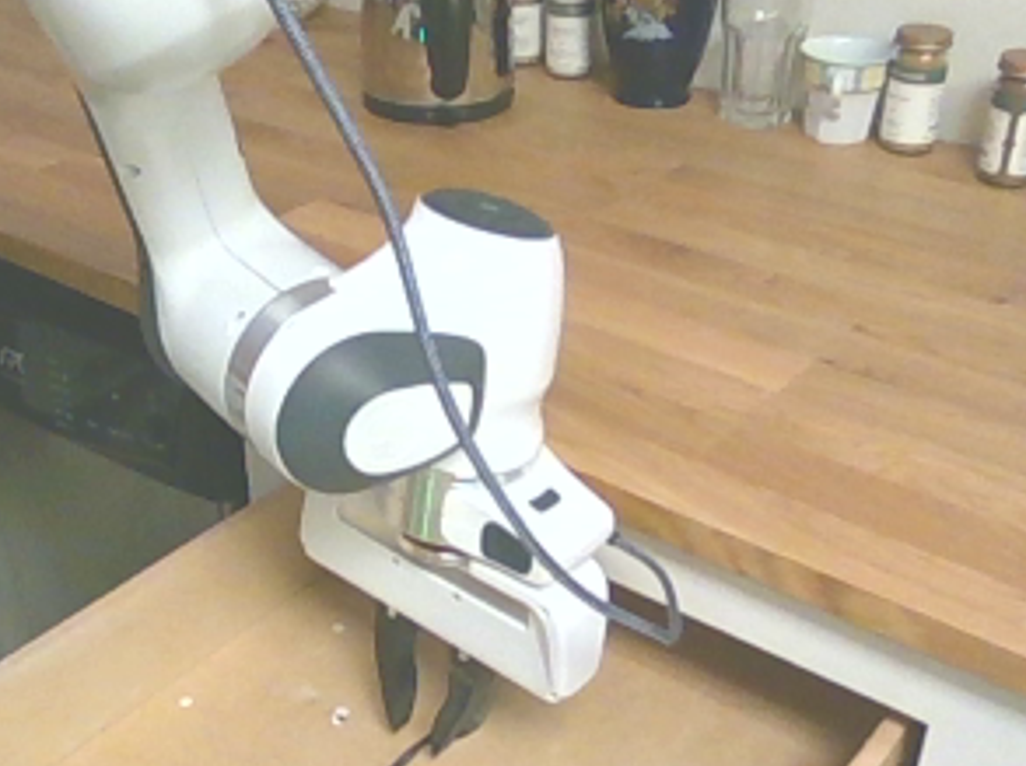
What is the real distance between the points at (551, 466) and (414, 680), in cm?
17.4
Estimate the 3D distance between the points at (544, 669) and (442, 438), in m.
0.160
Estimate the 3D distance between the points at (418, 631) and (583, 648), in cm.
12.2
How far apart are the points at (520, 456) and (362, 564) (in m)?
0.143
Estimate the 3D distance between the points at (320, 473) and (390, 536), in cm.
16.3
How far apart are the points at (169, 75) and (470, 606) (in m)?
0.356
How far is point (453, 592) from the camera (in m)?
0.756
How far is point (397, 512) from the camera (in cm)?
72.6
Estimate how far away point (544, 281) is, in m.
0.663
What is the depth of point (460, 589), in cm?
75.2
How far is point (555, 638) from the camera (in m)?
0.709
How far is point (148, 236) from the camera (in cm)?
65.8
